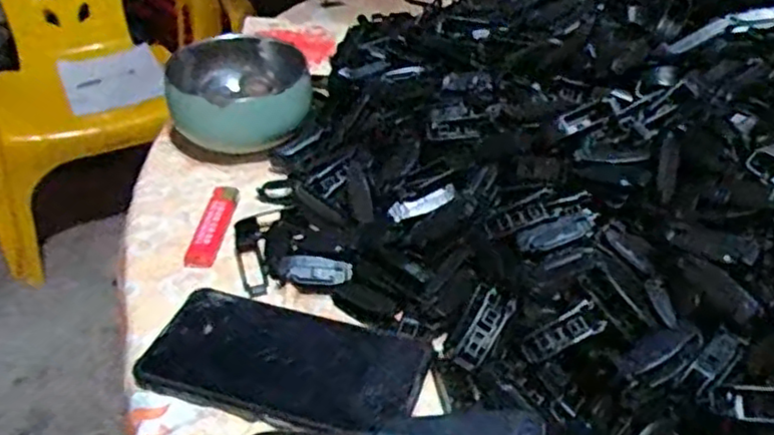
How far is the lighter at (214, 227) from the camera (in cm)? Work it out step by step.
Edges: (231, 187), (195, 268)
True size ≈ 6.5 cm
Size in the image = √((231 - 195)² + (268 - 187)²) = 89 px
Focal length ≈ 680 px
Depth = focal length · true size / size in the image = 680 · 6.5 / 89 = 49.7 cm
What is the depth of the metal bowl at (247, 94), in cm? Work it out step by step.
Edges: (164, 94), (312, 94)
True size ≈ 12.8 cm
Size in the image = 312 - 164 = 148 px
Depth = focal length · true size / size in the image = 680 · 12.8 / 148 = 58.8 cm
